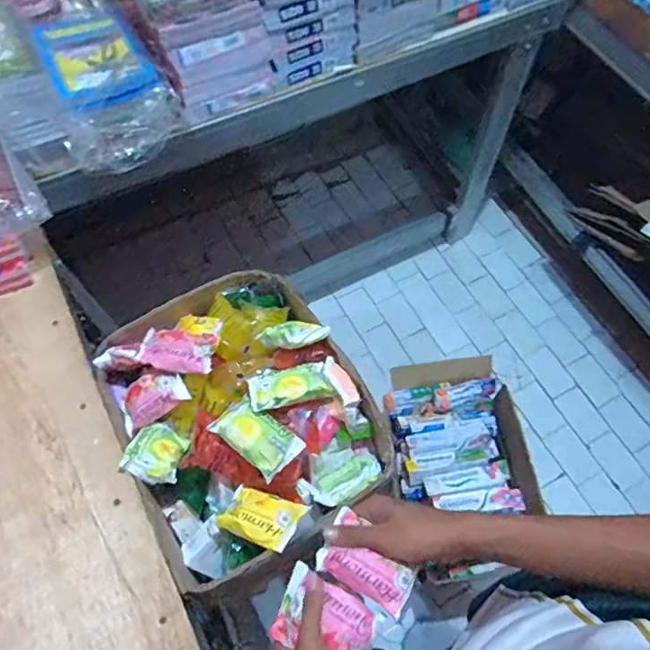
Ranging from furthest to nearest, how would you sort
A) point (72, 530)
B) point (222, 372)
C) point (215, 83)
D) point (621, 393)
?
point (621, 393)
point (215, 83)
point (222, 372)
point (72, 530)

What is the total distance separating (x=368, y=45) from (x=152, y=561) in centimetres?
88.5

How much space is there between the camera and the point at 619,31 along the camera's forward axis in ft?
3.378

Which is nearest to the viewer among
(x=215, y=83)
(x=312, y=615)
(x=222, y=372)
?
(x=312, y=615)

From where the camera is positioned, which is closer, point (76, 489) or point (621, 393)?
point (76, 489)

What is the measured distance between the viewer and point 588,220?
51.95 inches

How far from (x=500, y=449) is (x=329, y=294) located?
0.685 m

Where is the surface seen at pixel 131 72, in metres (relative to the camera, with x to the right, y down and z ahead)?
(-0.298, -0.390, 0.827)

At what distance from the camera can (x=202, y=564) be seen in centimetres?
64.8

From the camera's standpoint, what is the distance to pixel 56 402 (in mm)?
665

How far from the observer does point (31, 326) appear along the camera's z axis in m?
0.716

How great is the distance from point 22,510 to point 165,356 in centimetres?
23.3

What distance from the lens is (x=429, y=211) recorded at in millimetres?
1726

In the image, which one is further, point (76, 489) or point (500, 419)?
point (500, 419)

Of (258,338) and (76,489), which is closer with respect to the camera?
(76,489)

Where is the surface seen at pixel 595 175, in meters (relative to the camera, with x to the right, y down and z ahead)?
(0.681, -0.375, 1.293)

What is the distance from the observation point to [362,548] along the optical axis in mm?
492

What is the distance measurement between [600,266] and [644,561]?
1157 mm

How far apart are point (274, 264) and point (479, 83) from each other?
33.11 inches

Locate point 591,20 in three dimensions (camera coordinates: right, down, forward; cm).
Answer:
(54.4, -62.0, 105.8)

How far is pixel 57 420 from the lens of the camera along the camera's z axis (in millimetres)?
651

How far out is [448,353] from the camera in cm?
154.6

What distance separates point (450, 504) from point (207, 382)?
61.1 cm
